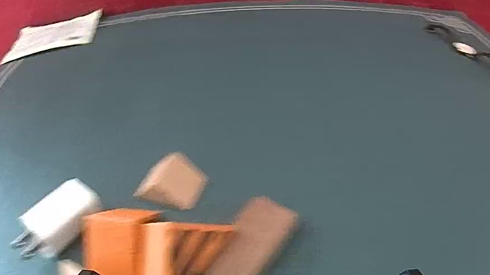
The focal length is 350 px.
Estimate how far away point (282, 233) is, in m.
0.190
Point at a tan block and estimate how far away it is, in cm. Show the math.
Position in the image: (173, 183)
Endpoints: (150, 170), (197, 200)
Size in pixels = sqrt((197 - 150)^2 + (200 - 170)^2) = 56 px
Real size: about 3.7 cm
Distance = focal length * real size / size in pixels = 350 * 3.7 / 56 = 23.1 cm
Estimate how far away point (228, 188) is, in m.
0.230
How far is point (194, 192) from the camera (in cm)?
22.6
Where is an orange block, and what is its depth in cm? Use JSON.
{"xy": [114, 237], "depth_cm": 16.8}
